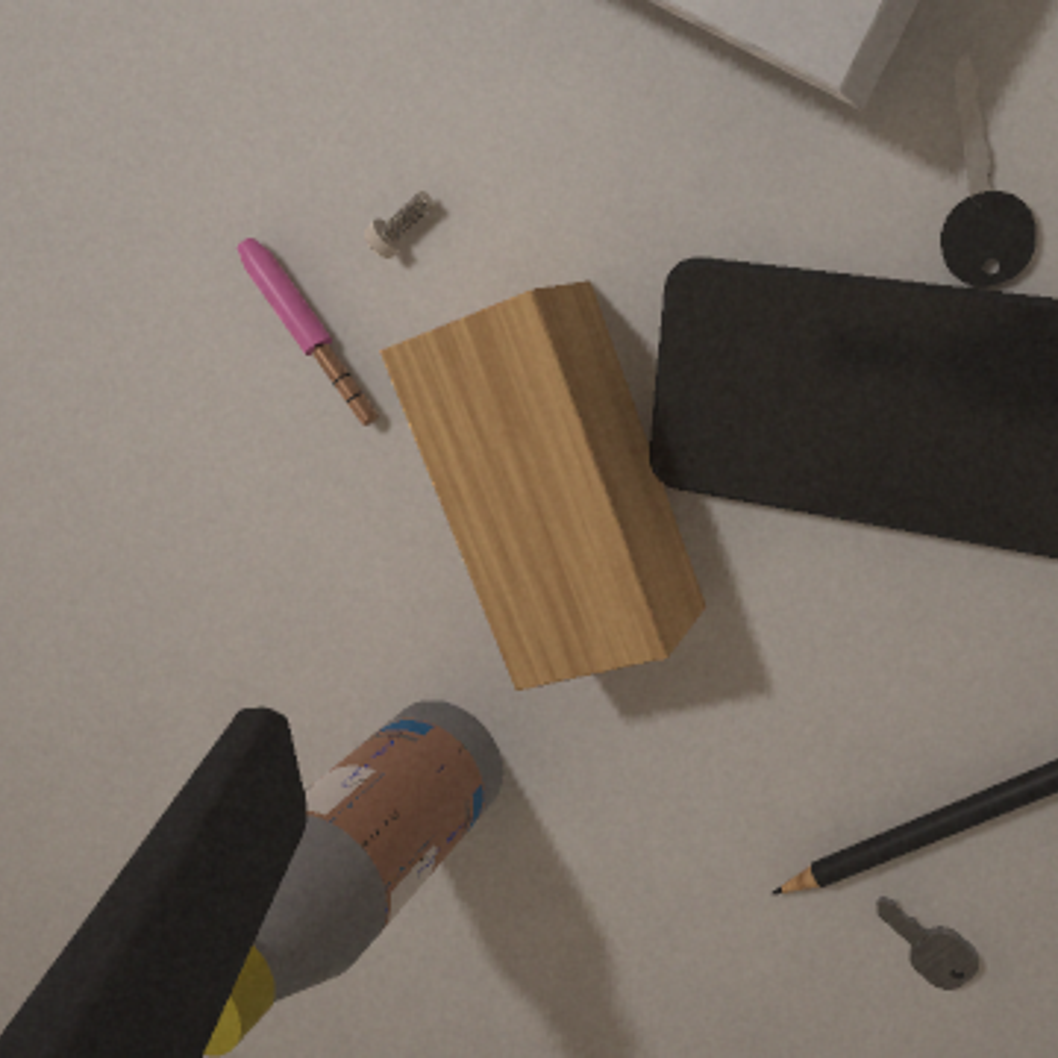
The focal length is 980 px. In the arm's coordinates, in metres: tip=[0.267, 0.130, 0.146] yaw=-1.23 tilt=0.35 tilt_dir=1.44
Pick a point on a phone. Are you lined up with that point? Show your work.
Phone: pixel (924, 407)
Where the gripper would land: (898, 436)
Offset right in the image: about 0.006 m
Offset up in the image: about 0.008 m
Image right, in the arm's axes = (cos(yaw), sin(yaw)) = (cos(-1.23), sin(-1.23)) = (0.334, -0.942)
Image up, in the arm's axes = (-sin(yaw), cos(yaw)) = (0.942, 0.334)
Move = offset right * image right + offset up * image up = 0.006 * (0.334, -0.942) + 0.008 * (0.942, 0.334) = (0.010, -0.003) m
Goal = tip + move = (0.267, 0.130) + (0.010, -0.003) = (0.277, 0.127) m
Length of the move = sqrt(0.010^2 + (-0.003)^2) = 0.010 m
Lined up (within 0.02 m)? 0.010 < 0.02, so yes
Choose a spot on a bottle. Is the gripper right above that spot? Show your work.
Bottle: pixel (365, 853)
Where the gripper would land: (898, 436)
Offset right in the image: about -0.139 m
Offset up in the image: about -0.119 m
Image right, in the arm's axes = (cos(yaw), sin(yaw)) = (cos(-1.23), sin(-1.23)) = (0.334, -0.942)
Image up, in the arm's axes = (-sin(yaw), cos(yaw)) = (0.942, 0.334)
Move = offset right * image right + offset up * image up = -0.139 * (0.334, -0.942) + (-0.119) * (0.942, 0.334) = (-0.159, 0.091) m
Goal = tip + move = (0.267, 0.130) + (-0.159, 0.091) = (0.108, 0.221) m
Length of the move = sqrt((-0.159)^2 + 0.091^2) = 0.183 m
Lined up (within 0.02 m)? 0.183 >= 0.02, so no
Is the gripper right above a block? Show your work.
Block: pixel (548, 486)
Where the gripper would land: (898, 436)
Offset right in the image: about -0.092 m
Offset up in the image: about -0.013 m
Image right, in the arm's axes = (cos(yaw), sin(yaw)) = (cos(-1.23), sin(-1.23)) = (0.334, -0.942)
Image up, in the arm's axes = (-sin(yaw), cos(yaw)) = (0.942, 0.334)
Move = offset right * image right + offset up * image up = -0.092 * (0.334, -0.942) + (-0.013) * (0.942, 0.334) = (-0.043, 0.082) m
Goal = tip + move = (0.267, 0.130) + (-0.043, 0.082) = (0.224, 0.212) m
Length of the move = sqrt((-0.043)^2 + 0.082^2) = 0.093 m
Lined up (within 0.02 m)? 0.093 >= 0.02, so no
